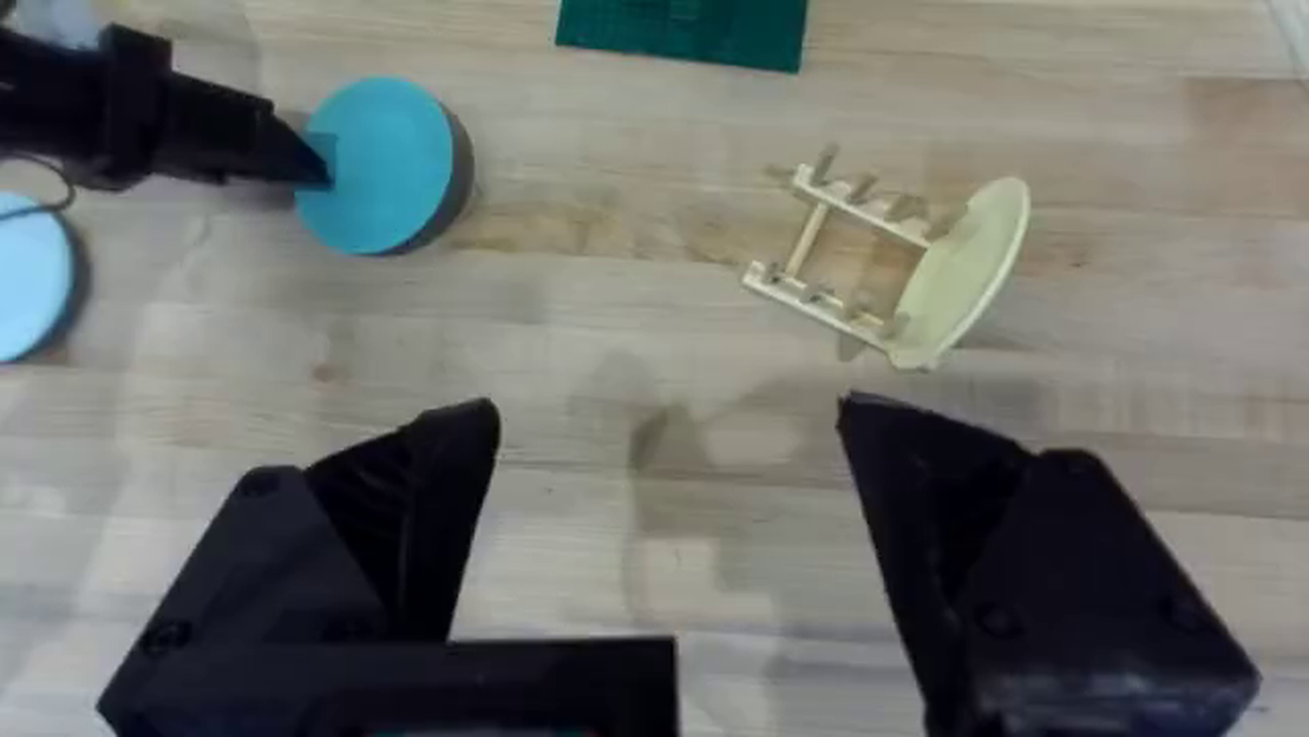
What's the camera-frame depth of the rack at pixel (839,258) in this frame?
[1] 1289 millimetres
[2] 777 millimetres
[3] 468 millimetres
3
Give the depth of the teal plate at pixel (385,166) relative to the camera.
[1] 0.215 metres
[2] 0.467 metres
2
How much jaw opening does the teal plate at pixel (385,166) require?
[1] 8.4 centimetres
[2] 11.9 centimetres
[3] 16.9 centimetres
1
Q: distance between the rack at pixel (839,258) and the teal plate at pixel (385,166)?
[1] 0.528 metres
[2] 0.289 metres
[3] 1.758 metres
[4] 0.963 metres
2
